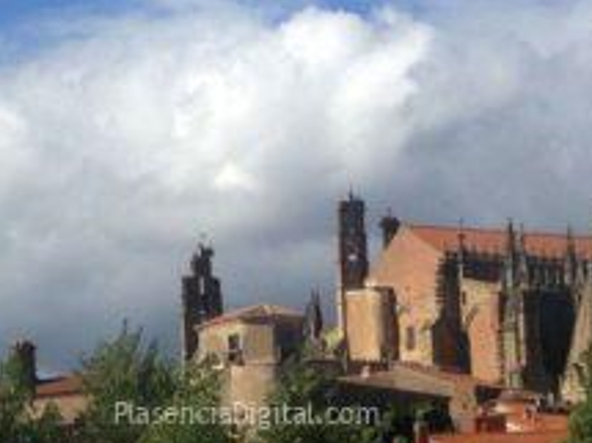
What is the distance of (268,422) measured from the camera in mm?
75963

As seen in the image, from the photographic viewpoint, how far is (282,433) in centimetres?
7041

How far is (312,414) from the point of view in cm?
7337

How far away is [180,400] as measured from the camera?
79.2m

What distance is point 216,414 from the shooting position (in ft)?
246
